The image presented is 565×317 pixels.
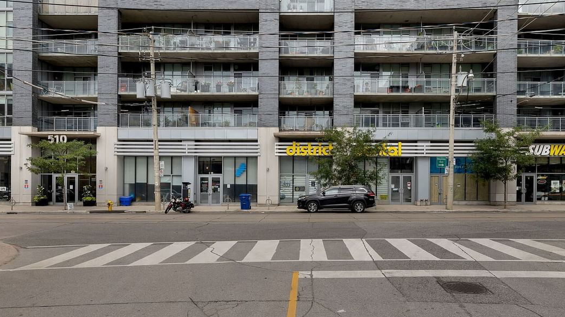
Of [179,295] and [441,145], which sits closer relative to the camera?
[179,295]

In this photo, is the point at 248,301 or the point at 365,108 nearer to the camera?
the point at 248,301

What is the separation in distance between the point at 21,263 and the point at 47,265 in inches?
35.1

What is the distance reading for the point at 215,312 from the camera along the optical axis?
669 cm

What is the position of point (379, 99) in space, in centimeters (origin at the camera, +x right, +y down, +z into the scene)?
(710, -429, 3262)

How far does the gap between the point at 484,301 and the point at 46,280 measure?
26.7ft

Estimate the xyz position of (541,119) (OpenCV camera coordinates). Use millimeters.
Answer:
(18886, -2839, 32359)

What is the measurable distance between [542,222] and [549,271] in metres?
11.3

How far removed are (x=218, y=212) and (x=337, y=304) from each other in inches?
804

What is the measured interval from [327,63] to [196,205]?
13.9 m

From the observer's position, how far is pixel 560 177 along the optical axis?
107ft

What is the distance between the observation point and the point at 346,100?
31353 mm

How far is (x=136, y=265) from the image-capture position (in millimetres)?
10642

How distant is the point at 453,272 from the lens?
9.15 meters

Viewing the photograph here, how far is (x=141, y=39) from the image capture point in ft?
104

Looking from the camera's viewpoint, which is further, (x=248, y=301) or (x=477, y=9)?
(x=477, y=9)

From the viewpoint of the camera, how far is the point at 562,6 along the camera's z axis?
31.7 m

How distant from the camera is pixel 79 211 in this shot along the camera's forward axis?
29033 mm

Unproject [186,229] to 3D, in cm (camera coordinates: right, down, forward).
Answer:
(-371, 274, 1786)

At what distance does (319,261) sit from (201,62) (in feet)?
85.3

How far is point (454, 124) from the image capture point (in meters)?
29.7
